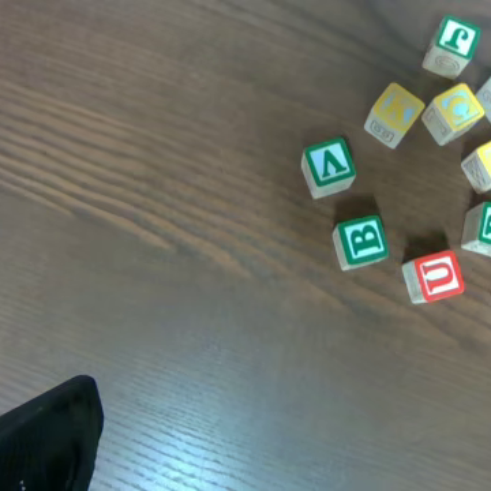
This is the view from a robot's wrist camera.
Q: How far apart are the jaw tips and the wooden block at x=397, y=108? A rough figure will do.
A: about 27 centimeters
